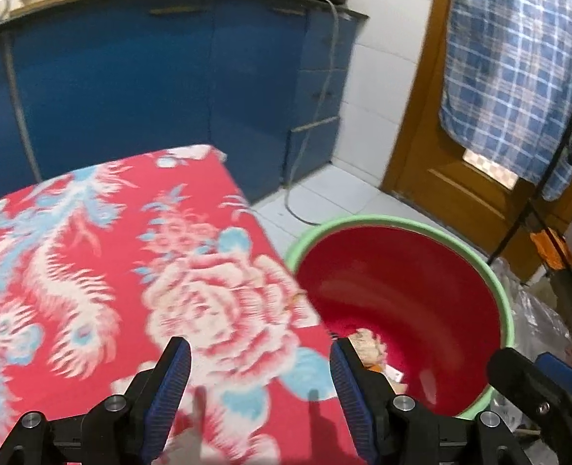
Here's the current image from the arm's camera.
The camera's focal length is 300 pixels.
**Where in the image do you see a red floral cloth, and how far from the camera (in inches)?**
(72, 272), 8.0 inches

**Between the surface at (318, 194) and the surface at (289, 30), which is nearer the lens?**
surface at (289, 30)

